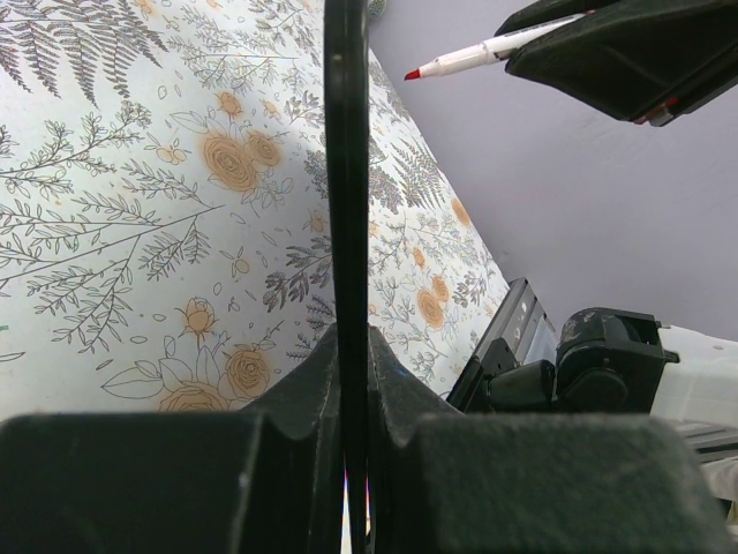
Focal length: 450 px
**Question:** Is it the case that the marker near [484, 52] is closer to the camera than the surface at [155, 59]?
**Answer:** yes

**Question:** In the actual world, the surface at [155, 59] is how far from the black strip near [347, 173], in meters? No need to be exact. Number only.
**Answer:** 0.29

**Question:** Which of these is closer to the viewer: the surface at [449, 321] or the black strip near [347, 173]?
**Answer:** black strip near [347, 173]

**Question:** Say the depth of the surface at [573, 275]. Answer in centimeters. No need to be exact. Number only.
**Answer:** 64

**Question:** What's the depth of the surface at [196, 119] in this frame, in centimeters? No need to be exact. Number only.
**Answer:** 29

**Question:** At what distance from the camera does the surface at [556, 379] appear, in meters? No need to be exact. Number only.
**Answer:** 0.36

